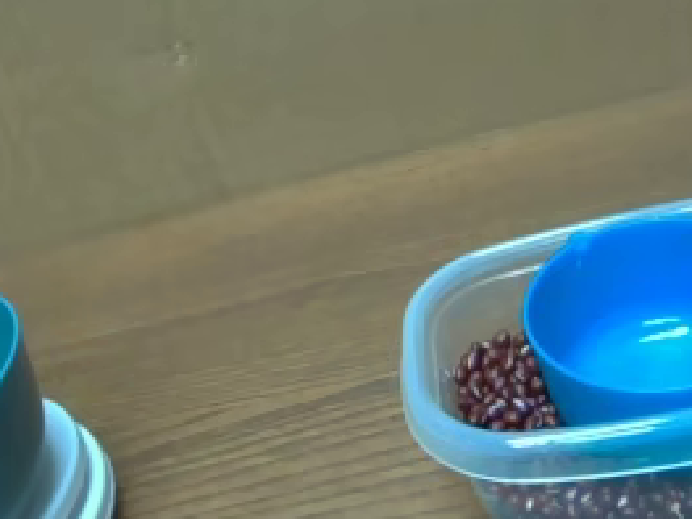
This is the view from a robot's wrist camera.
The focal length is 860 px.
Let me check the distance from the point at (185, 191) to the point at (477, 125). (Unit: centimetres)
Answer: 22.7 cm
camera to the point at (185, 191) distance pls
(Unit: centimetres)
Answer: 65.6 cm
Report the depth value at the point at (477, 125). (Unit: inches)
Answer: 24.4 in
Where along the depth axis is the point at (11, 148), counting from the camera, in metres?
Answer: 0.645 m
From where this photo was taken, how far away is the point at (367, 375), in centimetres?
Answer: 42.1 cm
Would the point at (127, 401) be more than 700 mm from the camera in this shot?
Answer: nope
